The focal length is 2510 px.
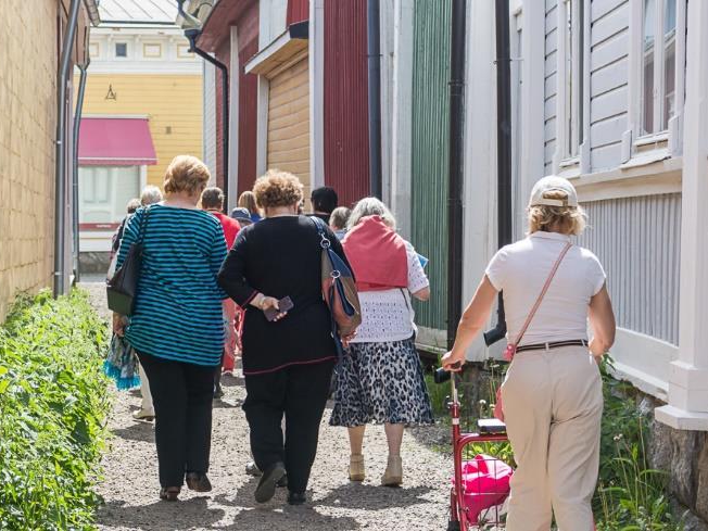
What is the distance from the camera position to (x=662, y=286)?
12.0 metres

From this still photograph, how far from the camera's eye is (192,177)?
13.2 meters

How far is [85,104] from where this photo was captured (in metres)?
74.9

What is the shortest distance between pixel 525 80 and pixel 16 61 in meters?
3.93

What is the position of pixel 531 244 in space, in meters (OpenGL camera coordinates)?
(0.65, 0.08, -9.23)

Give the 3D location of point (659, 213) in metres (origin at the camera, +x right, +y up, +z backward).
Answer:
(1.46, 0.25, -12.00)

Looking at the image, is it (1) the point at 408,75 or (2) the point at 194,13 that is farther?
(2) the point at 194,13

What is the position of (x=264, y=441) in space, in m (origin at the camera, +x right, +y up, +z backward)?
(-0.46, -0.91, -12.96)

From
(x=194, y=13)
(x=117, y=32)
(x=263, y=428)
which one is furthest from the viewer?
(x=117, y=32)

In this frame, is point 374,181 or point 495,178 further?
point 374,181

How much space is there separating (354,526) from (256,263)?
1462 millimetres

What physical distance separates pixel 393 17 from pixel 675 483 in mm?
13933

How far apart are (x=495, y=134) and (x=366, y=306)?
4436 mm

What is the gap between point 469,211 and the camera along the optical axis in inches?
761

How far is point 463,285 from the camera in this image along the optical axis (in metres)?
19.6

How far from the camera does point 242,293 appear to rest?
41.5 ft

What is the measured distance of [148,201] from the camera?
20.0 meters

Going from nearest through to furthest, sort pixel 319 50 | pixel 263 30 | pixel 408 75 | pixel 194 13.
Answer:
pixel 408 75 < pixel 319 50 < pixel 263 30 < pixel 194 13

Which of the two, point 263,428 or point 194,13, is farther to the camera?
point 194,13

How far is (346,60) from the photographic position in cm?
2739

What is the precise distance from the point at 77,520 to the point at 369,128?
15112 mm

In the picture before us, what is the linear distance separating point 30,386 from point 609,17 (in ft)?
16.2

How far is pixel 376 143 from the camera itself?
2427cm
